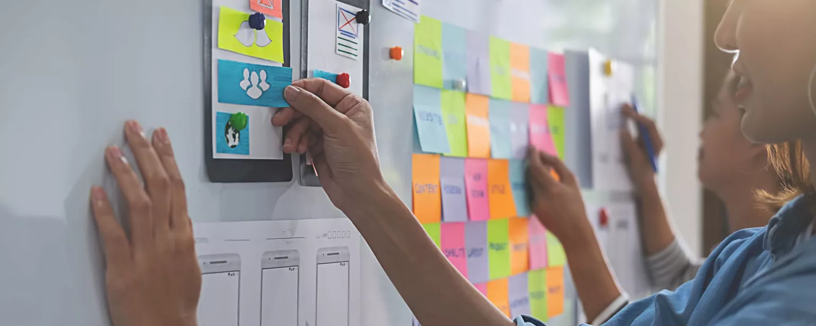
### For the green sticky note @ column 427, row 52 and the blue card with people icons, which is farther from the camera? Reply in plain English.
Between the green sticky note @ column 427, row 52 and the blue card with people icons, the greater distance from the camera belongs to the green sticky note.

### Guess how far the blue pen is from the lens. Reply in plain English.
From where the picture was taken, the blue pen is about 135.6 centimeters away.

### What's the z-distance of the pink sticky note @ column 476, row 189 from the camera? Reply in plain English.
In this image, the depth of the pink sticky note @ column 476, row 189 is roughly 103.3 centimeters.

